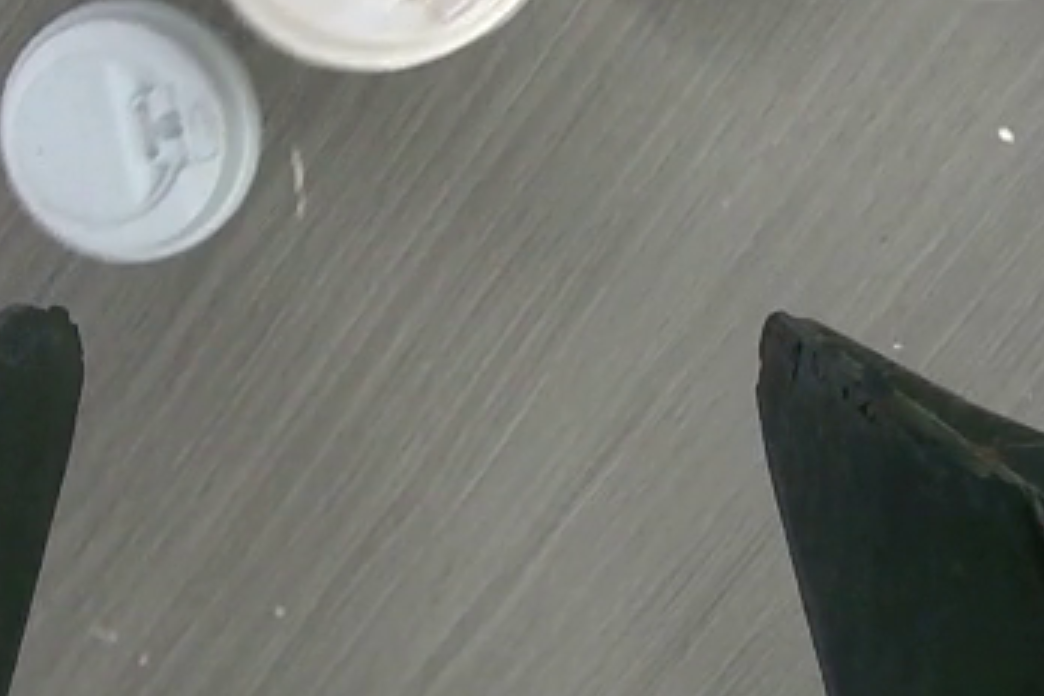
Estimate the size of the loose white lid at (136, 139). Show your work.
Physical size ≈ 8.7 cm
Endpoints: (34, 37), (221, 224)
Size in pixels = √((221 − 34)² + (224 − 37)²) = 264 px
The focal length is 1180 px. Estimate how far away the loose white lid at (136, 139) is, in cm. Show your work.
Distance = focal length × physical size ÷ size in pixels = 1180 × 8.7 ÷ 264 = 38.9 cm
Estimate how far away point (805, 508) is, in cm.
13.1
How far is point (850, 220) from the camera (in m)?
0.402
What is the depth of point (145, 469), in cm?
42.7
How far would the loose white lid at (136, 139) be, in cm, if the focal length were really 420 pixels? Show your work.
Distance = focal length × physical size ÷ size in pixels = 420 × 8.7 ÷ 264 = 13.8 cm
